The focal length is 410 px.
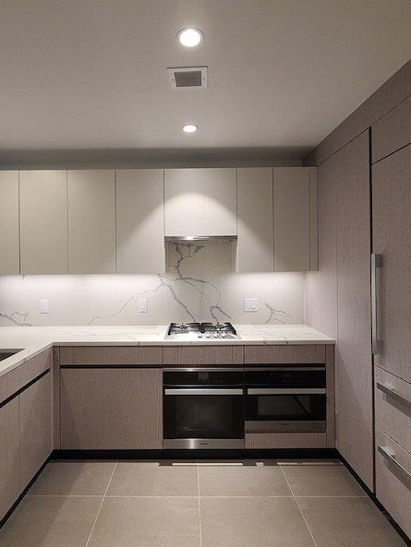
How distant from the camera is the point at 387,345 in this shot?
236 cm

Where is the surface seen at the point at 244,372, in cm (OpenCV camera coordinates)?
(29, 75, 316)

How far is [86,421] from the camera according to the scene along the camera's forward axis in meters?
3.10

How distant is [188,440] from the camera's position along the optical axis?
3121 mm

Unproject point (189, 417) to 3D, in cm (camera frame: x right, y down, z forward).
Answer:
(-12, 109, 314)

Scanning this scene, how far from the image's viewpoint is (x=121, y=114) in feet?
8.82

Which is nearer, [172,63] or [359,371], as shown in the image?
[172,63]

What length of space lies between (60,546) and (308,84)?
2.84 meters

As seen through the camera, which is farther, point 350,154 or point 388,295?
point 350,154

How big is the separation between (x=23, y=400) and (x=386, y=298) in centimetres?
226

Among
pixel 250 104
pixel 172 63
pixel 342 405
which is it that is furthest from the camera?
pixel 342 405

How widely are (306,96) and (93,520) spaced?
280 cm

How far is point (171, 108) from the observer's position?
2588mm

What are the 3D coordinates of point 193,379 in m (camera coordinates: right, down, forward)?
(-0.10, 0.81, 3.15)

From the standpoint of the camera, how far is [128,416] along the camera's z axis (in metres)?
3.11

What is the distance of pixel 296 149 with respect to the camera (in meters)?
3.62

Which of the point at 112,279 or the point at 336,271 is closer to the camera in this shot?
the point at 336,271

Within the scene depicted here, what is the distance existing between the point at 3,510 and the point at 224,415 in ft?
5.14

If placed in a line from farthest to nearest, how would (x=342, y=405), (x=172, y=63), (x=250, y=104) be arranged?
1. (x=342, y=405)
2. (x=250, y=104)
3. (x=172, y=63)

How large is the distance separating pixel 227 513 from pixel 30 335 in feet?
6.59

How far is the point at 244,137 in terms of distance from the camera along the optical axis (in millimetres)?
3242

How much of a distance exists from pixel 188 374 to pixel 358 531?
1413 millimetres

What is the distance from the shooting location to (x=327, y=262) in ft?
10.8
